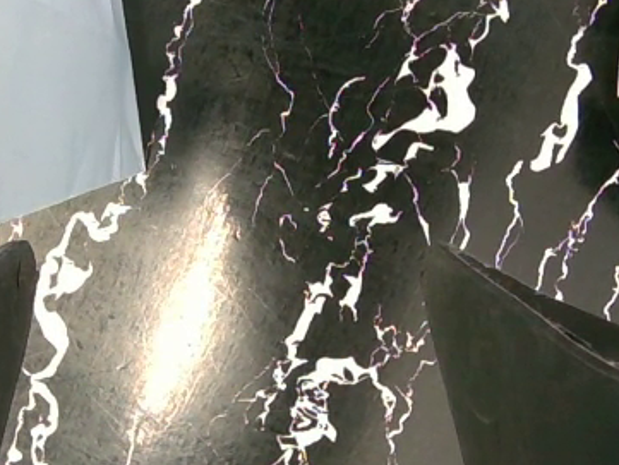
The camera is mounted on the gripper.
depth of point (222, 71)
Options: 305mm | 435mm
305mm
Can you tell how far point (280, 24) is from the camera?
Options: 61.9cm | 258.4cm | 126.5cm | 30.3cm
30.3cm
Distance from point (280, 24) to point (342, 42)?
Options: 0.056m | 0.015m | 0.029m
0.029m
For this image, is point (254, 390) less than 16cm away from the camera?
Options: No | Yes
No
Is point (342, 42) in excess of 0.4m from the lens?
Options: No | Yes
No
